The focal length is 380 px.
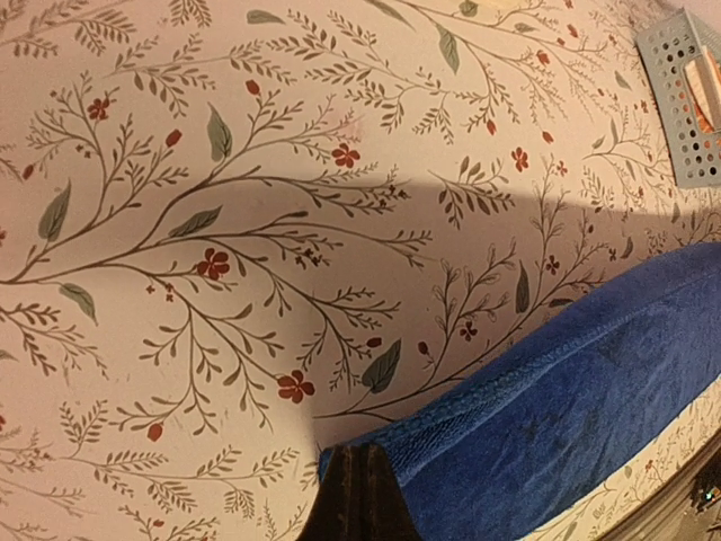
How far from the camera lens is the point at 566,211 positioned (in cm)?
26.0

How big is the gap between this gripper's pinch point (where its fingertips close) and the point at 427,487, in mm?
162

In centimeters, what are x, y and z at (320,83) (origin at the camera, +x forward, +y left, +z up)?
(19.9, 2.0, 10.2)

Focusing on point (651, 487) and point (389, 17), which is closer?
point (389, 17)

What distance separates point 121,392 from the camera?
0.535 ft

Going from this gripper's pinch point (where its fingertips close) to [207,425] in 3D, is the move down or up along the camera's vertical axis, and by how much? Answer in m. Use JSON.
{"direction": "down", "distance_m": 0.031}

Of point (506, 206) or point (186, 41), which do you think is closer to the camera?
point (186, 41)

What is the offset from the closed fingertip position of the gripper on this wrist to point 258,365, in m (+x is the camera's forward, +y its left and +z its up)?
(0.094, 0.051, 0.001)

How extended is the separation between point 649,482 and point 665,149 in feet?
1.32

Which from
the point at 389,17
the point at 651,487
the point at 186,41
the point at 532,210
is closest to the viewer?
the point at 186,41

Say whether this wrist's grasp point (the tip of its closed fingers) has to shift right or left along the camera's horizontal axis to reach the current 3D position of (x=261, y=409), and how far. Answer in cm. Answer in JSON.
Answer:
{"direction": "left", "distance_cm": 5.0}

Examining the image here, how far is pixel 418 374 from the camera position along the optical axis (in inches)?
8.53

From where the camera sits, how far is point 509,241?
0.24 meters

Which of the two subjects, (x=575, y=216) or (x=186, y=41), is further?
(x=575, y=216)

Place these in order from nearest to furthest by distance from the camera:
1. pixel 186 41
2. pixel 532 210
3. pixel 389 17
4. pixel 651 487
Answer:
pixel 186 41 → pixel 389 17 → pixel 532 210 → pixel 651 487

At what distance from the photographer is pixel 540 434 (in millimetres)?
250

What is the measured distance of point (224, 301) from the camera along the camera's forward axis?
18.2 cm

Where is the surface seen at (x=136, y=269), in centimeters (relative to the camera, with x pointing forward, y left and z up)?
(16.8, 10.8, -0.2)

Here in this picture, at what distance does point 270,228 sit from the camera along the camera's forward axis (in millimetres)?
190

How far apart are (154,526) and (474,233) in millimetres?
262

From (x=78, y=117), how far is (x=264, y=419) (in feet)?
0.62

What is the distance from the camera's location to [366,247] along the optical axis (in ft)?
0.68

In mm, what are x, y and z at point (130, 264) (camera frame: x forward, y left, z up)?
(166, 111, 0)

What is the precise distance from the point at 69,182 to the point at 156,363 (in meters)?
0.10

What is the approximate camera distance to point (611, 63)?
0.30 metres

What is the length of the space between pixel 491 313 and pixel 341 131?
0.474ft

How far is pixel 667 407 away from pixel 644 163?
27.6 centimetres
